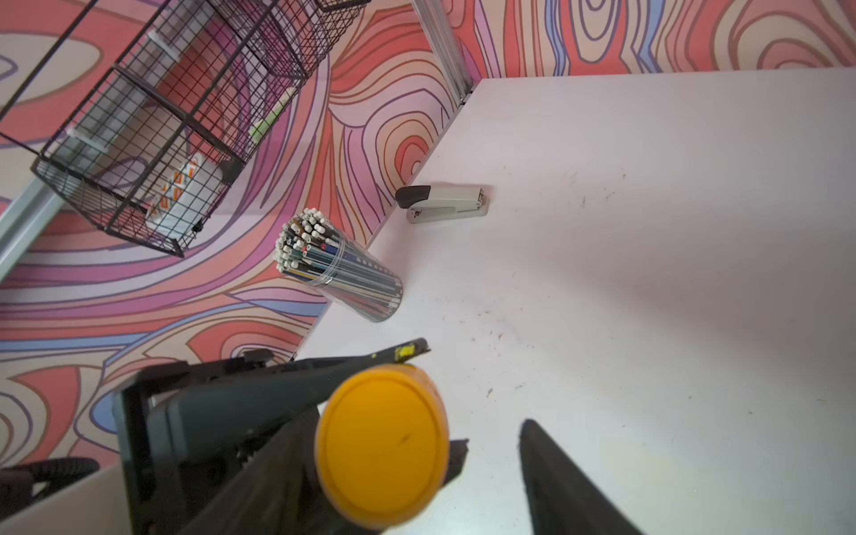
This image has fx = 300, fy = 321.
deeper object, the grey stapler vs the pencil cup = the grey stapler
direct distance the pencil cup at (339, 273)–the grey stapler at (442, 201) = 19.4 centimetres
the pencil cup end-to-end length = 19.8 centimetres
